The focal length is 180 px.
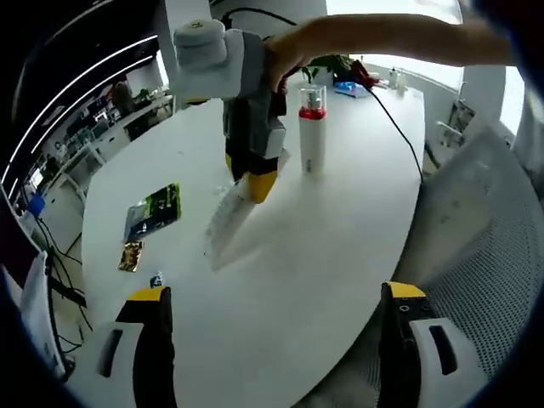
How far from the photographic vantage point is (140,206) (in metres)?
0.337

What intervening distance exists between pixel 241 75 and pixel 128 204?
0.447 m

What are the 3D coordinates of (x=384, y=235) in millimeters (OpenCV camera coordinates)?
(162, 45, 231)

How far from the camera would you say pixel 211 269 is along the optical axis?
0.231m

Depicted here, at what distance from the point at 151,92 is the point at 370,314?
18.888 ft

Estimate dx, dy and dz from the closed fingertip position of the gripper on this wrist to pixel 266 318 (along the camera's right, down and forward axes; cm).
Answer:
(-0.9, 8.3, 5.7)

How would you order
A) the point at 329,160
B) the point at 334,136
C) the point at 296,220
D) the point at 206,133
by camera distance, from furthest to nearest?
the point at 206,133 → the point at 334,136 → the point at 329,160 → the point at 296,220

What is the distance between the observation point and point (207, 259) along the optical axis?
241 millimetres

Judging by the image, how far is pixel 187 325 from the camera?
0.176 m

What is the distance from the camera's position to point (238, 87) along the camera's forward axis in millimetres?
117

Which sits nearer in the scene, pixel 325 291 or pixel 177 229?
pixel 325 291

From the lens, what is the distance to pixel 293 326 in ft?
0.562

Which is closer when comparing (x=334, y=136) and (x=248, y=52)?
(x=248, y=52)

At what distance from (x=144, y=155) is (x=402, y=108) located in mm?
1141

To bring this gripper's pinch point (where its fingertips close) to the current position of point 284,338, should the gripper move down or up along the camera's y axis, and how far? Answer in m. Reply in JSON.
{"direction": "down", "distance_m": 0.101}

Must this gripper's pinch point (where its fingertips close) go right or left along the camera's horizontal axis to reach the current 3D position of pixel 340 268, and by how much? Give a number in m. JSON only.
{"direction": "right", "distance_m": 0.086}

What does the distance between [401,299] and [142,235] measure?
0.396 metres

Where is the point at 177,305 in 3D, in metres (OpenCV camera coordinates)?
(-0.138, 0.141, 0.195)

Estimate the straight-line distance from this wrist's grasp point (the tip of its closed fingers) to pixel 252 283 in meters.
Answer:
0.106

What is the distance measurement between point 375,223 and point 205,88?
0.274 metres

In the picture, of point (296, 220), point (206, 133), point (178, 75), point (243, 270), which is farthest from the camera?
point (206, 133)

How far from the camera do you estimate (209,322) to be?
180 millimetres

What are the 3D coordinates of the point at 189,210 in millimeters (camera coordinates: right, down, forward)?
(-164, 11, 313)

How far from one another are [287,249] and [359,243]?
0.338 feet

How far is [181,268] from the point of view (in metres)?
0.235

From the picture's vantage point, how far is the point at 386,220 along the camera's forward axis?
0.247 m

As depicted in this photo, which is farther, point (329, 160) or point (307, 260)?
point (329, 160)
